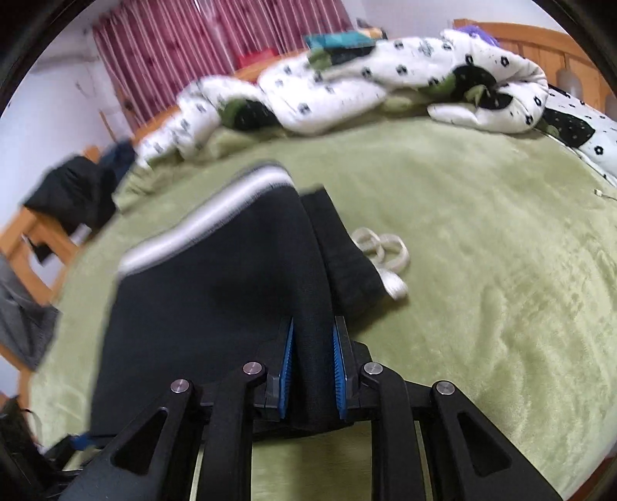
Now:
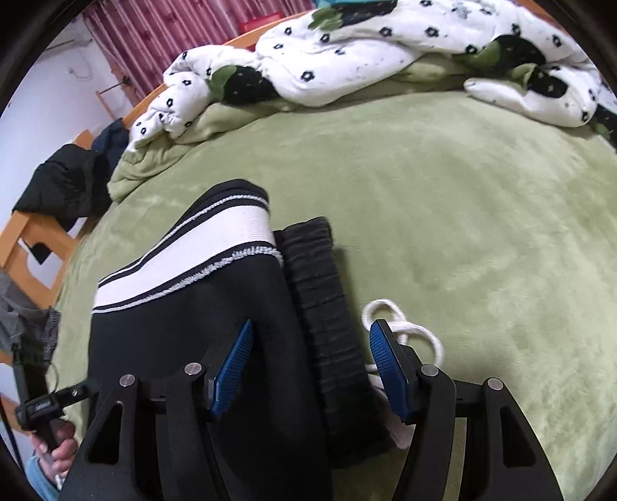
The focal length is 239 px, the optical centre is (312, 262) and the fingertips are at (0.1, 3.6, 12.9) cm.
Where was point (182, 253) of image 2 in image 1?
[221, 204]
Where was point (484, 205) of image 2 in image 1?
[435, 185]
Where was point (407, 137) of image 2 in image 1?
[382, 151]
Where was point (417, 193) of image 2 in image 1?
[387, 184]
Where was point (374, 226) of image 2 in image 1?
[357, 202]
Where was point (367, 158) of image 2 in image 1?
[351, 166]
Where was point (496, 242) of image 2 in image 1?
[442, 202]
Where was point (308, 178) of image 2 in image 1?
[307, 179]
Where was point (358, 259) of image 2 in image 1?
[347, 219]
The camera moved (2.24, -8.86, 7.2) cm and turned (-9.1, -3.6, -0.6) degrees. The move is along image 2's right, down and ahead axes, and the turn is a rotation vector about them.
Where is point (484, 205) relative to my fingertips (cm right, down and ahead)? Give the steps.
Same point in image 1: (435, 185)
Lens distortion: too large to triangulate
Depth by eye ≈ 16.8 cm
Right of the camera ≈ 15.4 cm
Down from the camera ≈ -5.1 cm
From the fingertips = (right, down, depth) − fingertips = (15.4, -5.1, 16.8) − (0.1, 3.6, 12.9) = (15.3, -8.7, 3.9) cm
If I closed now, would that point be between the fingertips? no
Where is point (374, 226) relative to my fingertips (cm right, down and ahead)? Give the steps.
Same point in image 1: (357, 202)
Lens distortion: small
With the camera's turn undone = (357, 202) rotated by (9.1, 3.6, 0.6) degrees = (377, 159)
Disparity in y = 159 − 226 = -67 px
Pixels from centre = 159 − 262 = -103 px
Depth = (focal length × move down − pixels from centre × move ahead) / disparity = (239 × (-8.86) − (-103) × 7.2) / (-67) = (-2117.54 − (-741.6)) / (-67) = -1375.94 / (-67) = 20.5 cm
Right of the camera ≈ 5.5 cm
Down from the camera ≈ -3.2 cm
From the fingertips = (right, down, depth) − fingertips = (5.5, -3.2, 20.5) − (0.1, 3.6, 12.9) = (5.4, -6.8, 7.6) cm
If I closed now, would that point be between the fingertips? no
